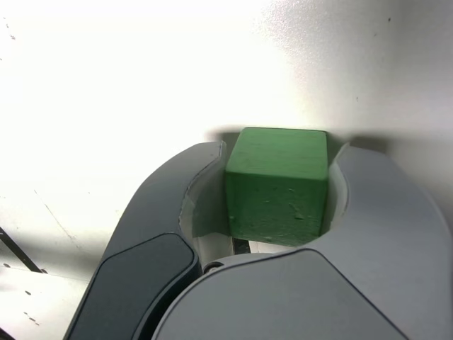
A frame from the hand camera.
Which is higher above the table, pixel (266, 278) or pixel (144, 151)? It's pixel (266, 278).
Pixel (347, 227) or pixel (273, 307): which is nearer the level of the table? It's pixel (347, 227).
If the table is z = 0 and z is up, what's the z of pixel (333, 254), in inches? It's 3.2 inches up.
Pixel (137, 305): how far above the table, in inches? It's 4.0 inches up.
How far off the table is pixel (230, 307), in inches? It's 3.9 inches up.
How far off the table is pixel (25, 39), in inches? Its height is 0.0 inches.
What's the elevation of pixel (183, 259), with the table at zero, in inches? Its height is 3.5 inches.
